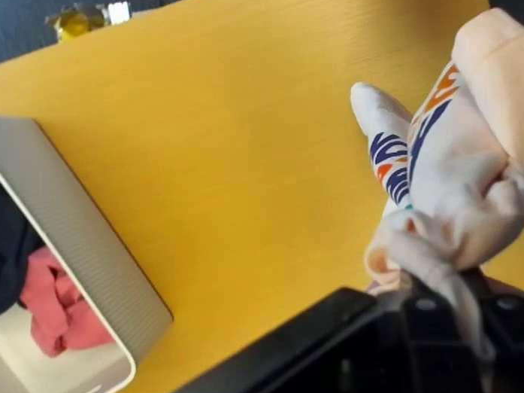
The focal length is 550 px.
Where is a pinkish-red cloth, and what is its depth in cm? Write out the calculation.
Position in the image: (61, 309)
Endpoints: (26, 270), (80, 349)
Size in the image = sqrt((80 - 26)^2 + (349 - 270)^2) = 96 px
Physical size ≈ 12.8 cm
Depth = focal length * physical size / size in the image = 550 * 12.8 / 96 = 73.3 cm
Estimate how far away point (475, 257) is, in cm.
15.6
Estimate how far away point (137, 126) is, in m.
0.775
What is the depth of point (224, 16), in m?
0.736
